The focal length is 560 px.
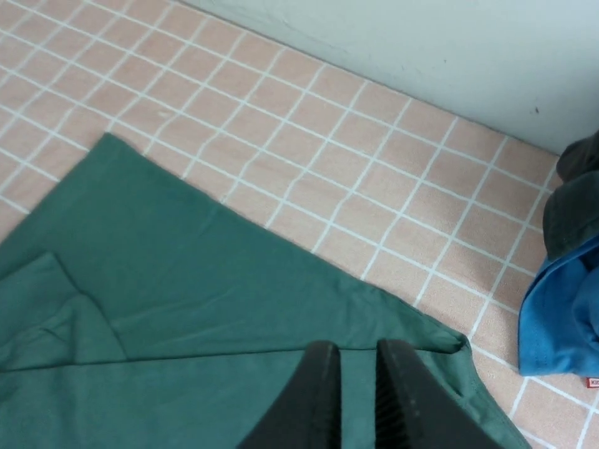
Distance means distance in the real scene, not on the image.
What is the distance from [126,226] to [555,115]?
38.3 centimetres

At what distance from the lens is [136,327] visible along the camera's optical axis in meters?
0.467

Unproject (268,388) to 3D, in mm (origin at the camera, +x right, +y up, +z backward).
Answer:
(-23, -124, -428)

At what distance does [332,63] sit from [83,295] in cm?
32.9

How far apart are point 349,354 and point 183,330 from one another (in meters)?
0.134

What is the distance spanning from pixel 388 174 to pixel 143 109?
0.849ft

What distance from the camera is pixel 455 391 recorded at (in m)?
0.401

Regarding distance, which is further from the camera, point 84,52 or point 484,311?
point 84,52

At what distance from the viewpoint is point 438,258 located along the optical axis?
462 millimetres

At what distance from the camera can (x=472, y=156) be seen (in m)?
0.507

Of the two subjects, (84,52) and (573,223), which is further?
(84,52)

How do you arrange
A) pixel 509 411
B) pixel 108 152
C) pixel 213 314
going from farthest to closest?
pixel 108 152, pixel 213 314, pixel 509 411

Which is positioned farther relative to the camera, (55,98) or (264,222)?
(55,98)

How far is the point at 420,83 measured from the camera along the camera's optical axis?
538 mm

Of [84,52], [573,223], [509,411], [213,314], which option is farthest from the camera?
[84,52]

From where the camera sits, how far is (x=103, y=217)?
524 mm

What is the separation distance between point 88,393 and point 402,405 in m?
0.412

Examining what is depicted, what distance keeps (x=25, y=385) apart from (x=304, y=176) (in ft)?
0.927

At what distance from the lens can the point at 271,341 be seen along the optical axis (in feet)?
1.464

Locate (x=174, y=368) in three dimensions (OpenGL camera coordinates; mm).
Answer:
(-96, -111, -445)

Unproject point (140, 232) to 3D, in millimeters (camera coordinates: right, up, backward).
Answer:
(-139, -7, -511)

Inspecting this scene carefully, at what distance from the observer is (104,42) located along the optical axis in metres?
0.644

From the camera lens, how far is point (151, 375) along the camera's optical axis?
0.444 meters
